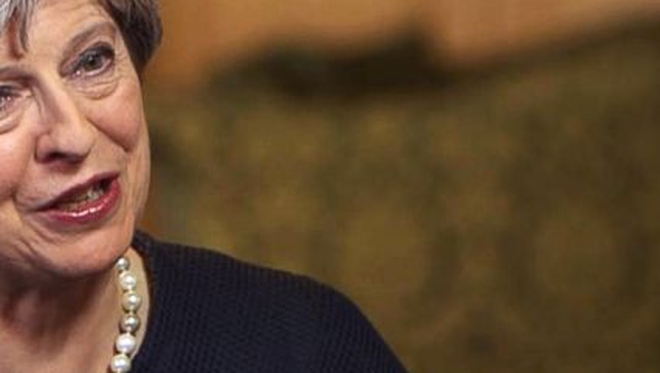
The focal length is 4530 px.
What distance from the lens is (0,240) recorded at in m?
2.93

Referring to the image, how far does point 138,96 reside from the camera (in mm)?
2975

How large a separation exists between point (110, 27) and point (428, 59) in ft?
30.0

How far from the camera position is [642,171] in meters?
8.53

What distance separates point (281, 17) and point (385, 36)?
1.57ft

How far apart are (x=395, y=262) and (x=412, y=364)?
238 millimetres

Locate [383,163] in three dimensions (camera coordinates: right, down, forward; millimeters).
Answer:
(101, -44, 8534)

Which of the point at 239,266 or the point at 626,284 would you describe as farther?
the point at 626,284

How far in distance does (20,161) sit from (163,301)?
32 centimetres

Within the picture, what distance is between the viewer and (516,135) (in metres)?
8.51

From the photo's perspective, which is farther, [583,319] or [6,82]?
[583,319]

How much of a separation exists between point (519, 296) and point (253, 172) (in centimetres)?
56

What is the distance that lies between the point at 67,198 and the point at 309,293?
1.25 ft

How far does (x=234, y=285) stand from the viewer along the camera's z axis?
10.6 ft

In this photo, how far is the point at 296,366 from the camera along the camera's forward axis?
314 centimetres

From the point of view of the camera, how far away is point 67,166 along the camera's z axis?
9.46ft

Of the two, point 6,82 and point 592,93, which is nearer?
point 6,82

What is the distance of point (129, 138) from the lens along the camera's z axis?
293 cm

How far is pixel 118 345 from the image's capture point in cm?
311

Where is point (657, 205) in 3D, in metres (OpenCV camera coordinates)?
(0.62, 0.04, 8.55)

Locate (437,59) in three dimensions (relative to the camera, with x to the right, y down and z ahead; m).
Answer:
(0.33, -0.39, 13.82)
